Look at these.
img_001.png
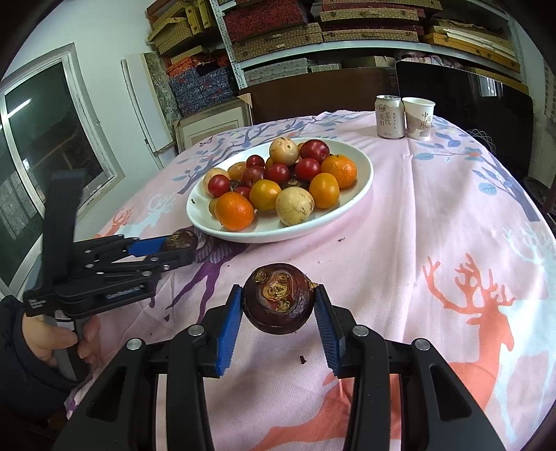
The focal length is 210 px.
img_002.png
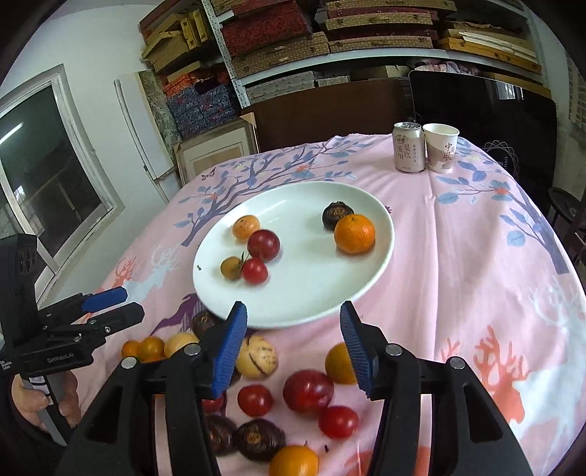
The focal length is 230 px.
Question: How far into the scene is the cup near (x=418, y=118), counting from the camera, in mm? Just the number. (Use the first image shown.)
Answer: 311

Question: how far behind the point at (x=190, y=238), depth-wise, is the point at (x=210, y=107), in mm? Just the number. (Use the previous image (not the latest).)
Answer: 1000

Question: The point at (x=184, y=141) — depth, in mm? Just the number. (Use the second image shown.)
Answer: 1315

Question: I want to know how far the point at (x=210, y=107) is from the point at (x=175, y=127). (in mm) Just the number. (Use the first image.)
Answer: 344

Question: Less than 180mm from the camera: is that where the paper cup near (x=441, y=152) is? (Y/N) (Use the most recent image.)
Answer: N

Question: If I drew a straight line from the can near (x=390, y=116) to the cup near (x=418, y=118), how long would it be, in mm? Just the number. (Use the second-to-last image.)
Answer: 62

